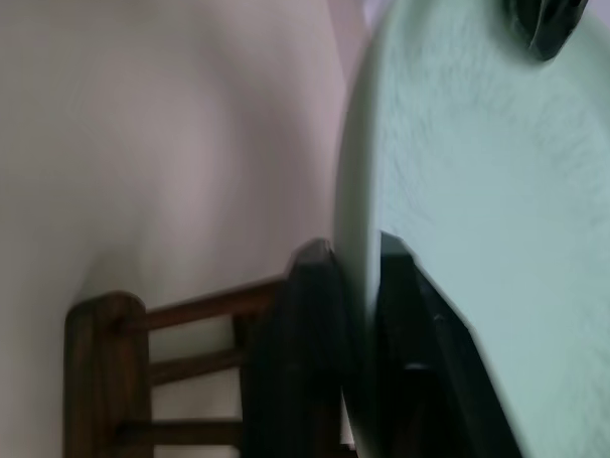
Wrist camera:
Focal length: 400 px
Compute the depth of the wooden dish rack seen at (106, 371) in camera coordinates.
1. 358 mm
2. 148 mm
3. 230 mm
2. 148 mm
How far is the spot at (446, 316) from me, looking through this camera?
1. 65 mm
2. 94 mm
1. 65 mm
the camera and the spot at (487, 86) more than 300 mm apart?
1. No
2. Yes
1. No
